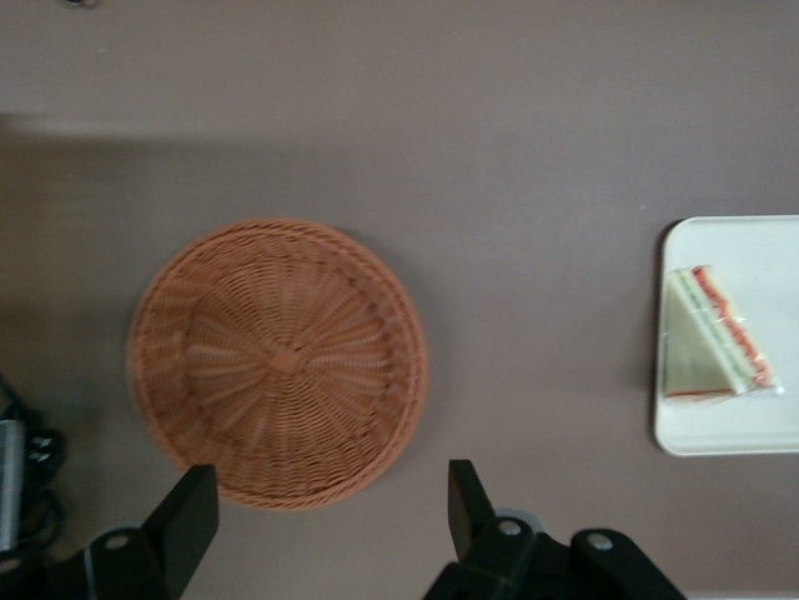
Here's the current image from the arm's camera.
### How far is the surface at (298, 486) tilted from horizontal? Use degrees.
48

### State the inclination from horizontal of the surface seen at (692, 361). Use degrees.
6

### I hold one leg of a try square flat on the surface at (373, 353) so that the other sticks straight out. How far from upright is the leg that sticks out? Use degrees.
4

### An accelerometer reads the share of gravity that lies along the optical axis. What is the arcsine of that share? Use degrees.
84

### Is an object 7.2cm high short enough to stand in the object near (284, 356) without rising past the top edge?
Nope.

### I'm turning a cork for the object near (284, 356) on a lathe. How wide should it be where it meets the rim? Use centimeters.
27.2

